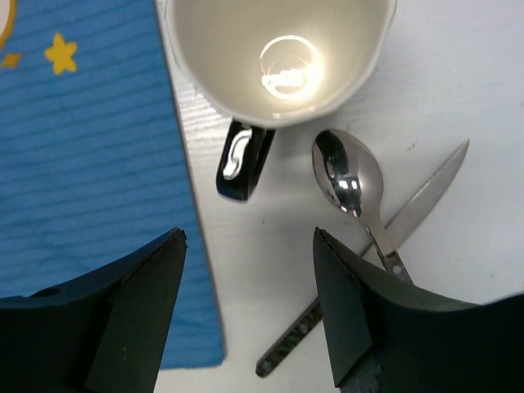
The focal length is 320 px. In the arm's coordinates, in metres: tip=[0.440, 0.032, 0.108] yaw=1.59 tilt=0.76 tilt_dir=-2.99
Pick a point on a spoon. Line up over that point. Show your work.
Spoon: pixel (348, 173)
Going straight down, the gripper lands at: (269, 207)
Error right in the picture ≈ 0.055 m
Error up in the picture ≈ 0.025 m
Picture right, in the arm's axes = (cos(yaw), sin(yaw)) = (cos(1.59), sin(1.59)) = (-0.019, 1.000)
Picture up, in the arm's axes = (-sin(yaw), cos(yaw)) = (-1.000, -0.019)
Move = error right · picture right + error up · picture up = 0.055 · (-0.019, 1.000) + 0.025 · (-1.000, -0.019) = (-0.026, 0.055) m
Goal = tip + move = (0.440, 0.032) + (-0.026, 0.055) = (0.414, 0.087) m
Length of the move = √((-0.026)² + 0.055²) = 0.061 m
Lined up to begin with (within 0.02 m)? 0.061 ≥ 0.02, so no
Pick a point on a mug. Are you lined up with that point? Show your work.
Mug: pixel (275, 65)
Going straight down, the gripper lands at: (269, 207)
Error right in the picture ≈ 0.004 m
Error up in the picture ≈ 0.099 m
Picture right, in the arm's axes = (cos(yaw), sin(yaw)) = (cos(1.59), sin(1.59)) = (-0.019, 1.000)
Picture up, in the arm's axes = (-sin(yaw), cos(yaw)) = (-1.000, -0.019)
Move = error right · picture right + error up · picture up = 0.004 · (-0.019, 1.000) + 0.099 · (-1.000, -0.019) = (-0.099, 0.002) m
Goal = tip + move = (0.440, 0.032) + (-0.099, 0.002) = (0.341, 0.034) m
Length of the move = √((-0.099)² + 0.002²) = 0.099 m
Lined up (within 0.02 m)? 0.099 ≥ 0.02, so no
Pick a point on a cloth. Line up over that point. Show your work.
Cloth: pixel (95, 184)
Going straight down, the gripper lands at: (269, 207)
Error right in the picture ≈ -0.137 m
Error up in the picture ≈ 0.016 m
Picture right, in the arm's axes = (cos(yaw), sin(yaw)) = (cos(1.59), sin(1.59)) = (-0.019, 1.000)
Picture up, in the arm's axes = (-sin(yaw), cos(yaw)) = (-1.000, -0.019)
Move = error right · picture right + error up · picture up = -0.137 · (-0.019, 1.000) + 0.016 · (-1.000, -0.019) = (-0.013, -0.137) m
Goal = tip + move = (0.440, 0.032) + (-0.013, -0.137) = (0.427, -0.105) m
Length of the move = √((-0.013)² + (-0.137)²) = 0.138 m
Lined up to begin with (within 0.02 m)? 0.138 ≥ 0.02, so no
